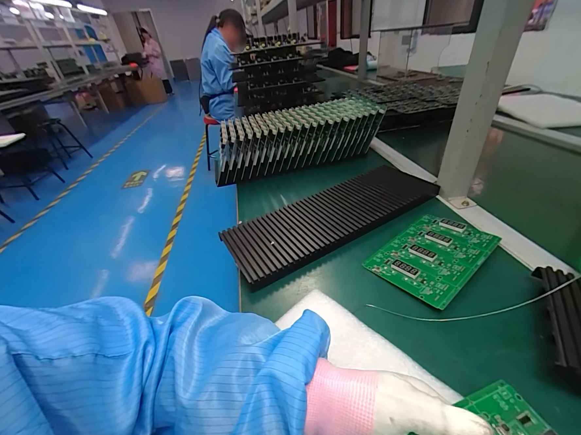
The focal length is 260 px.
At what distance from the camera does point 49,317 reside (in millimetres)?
202

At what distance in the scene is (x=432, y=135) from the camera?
2.839 ft

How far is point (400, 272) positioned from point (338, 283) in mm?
88

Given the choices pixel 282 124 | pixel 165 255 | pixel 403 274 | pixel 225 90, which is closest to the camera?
pixel 403 274

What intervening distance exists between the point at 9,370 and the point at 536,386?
0.407m

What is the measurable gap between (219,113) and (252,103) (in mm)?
869

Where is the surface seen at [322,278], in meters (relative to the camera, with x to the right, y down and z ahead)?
(0.048, 0.091, 0.387)

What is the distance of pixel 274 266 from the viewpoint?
14.97 inches

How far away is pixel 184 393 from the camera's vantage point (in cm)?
20.2

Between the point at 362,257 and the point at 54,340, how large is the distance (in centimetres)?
36.1

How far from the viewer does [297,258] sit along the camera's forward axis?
39.1 cm

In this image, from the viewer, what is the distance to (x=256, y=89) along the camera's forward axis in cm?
121.4

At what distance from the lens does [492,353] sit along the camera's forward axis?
27.2 centimetres

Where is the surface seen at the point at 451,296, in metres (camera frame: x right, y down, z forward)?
(0.201, 0.098, 0.323)

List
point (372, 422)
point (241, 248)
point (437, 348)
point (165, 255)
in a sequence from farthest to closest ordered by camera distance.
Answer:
1. point (165, 255)
2. point (241, 248)
3. point (437, 348)
4. point (372, 422)

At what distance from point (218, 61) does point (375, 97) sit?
1.388m

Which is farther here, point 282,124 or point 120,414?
point 282,124

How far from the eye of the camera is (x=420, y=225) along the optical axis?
448 mm

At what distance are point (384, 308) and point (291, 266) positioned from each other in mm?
139

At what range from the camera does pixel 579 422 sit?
0.732 feet

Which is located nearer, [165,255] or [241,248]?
[241,248]

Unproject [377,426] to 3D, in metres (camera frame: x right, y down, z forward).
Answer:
(0.058, 0.139, 0.173)

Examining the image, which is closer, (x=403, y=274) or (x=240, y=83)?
(x=403, y=274)
